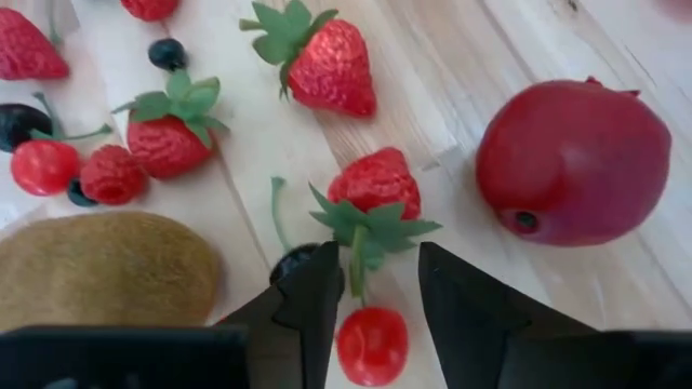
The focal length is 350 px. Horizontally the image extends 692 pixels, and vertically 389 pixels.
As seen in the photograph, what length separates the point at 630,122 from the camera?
83 millimetres

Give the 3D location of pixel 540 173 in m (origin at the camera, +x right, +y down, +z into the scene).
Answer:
(0.047, -0.006, 0.085)

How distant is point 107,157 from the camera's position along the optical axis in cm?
14.7

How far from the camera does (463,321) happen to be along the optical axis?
7.5 centimetres

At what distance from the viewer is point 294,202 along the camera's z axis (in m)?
0.142

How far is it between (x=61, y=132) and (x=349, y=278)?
0.163 meters

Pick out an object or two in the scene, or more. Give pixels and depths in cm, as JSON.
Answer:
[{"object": "strawberry", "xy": [373, 184], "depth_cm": 10.9}]

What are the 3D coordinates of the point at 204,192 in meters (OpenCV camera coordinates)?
(-0.061, -0.002, 0.152)

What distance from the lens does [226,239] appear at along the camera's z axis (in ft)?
0.483

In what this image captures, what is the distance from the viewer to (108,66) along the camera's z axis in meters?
0.170

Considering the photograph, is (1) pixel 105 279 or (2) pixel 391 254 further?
(2) pixel 391 254

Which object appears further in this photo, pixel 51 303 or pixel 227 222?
pixel 227 222

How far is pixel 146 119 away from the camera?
0.414 feet

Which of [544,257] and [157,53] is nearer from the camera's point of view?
[544,257]

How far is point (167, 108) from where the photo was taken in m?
0.132

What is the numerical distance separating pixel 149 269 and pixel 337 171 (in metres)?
0.073

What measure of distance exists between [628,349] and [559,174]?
0.056 meters

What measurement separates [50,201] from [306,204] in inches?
5.22
